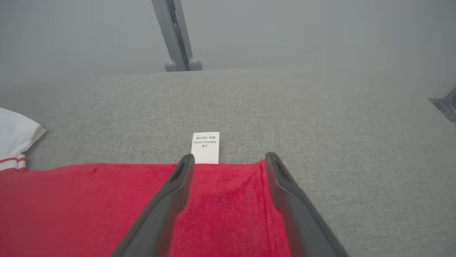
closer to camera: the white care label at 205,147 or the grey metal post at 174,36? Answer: The white care label is closer.
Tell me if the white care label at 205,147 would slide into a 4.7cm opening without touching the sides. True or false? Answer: True
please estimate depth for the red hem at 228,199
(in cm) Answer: Depth: 14.0cm.
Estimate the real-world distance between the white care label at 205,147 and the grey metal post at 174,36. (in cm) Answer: Around 46.2cm, point to point.
